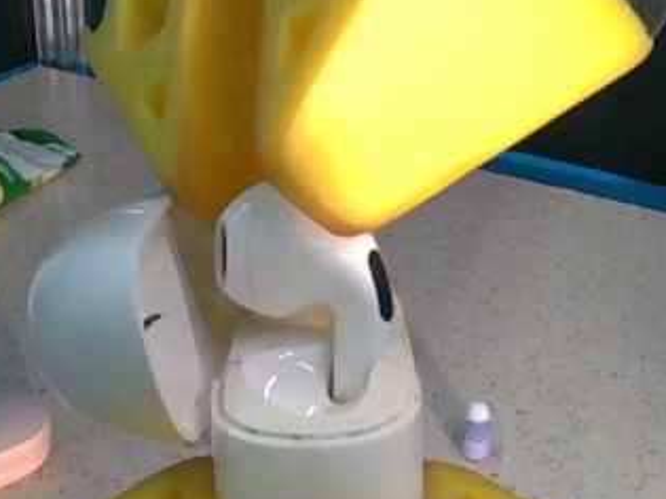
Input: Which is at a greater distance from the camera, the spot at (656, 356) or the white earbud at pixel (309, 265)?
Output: spot at (656, 356)
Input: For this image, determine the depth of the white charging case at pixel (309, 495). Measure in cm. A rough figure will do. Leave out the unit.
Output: 7
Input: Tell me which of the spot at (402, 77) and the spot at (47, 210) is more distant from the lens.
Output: spot at (47, 210)
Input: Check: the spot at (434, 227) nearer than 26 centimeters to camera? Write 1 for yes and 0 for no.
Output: 0
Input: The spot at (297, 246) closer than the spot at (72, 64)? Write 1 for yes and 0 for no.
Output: 1
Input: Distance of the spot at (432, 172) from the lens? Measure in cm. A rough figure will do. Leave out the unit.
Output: 8
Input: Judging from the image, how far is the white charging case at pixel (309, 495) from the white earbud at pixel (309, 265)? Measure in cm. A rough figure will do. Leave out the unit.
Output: 2
